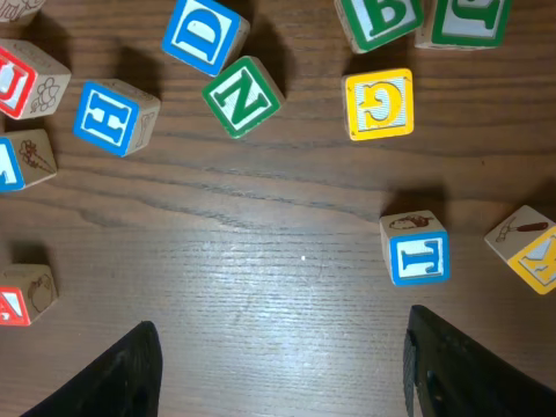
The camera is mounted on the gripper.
> Please estimate how far the surface at (309, 238) lies from the surface at (473, 224).
About 9.7 cm.
> Please estimate how far the surface at (127, 329) lies from the surface at (458, 122).
About 25.7 cm.
> Please estimate how far the surface at (459, 178) lies from the surface at (256, 290).
About 14.2 cm.
> What's nearer the camera in this picture, the surface at (473, 224) or the surface at (127, 329)?
The surface at (473, 224).
> Range to the surface at (256, 290)?
About 25.1 cm.
> Depth to the surface at (458, 122), please.
About 20.5 cm.
> How far into the scene is the surface at (309, 238), counting from the camera?
About 23.5 cm.
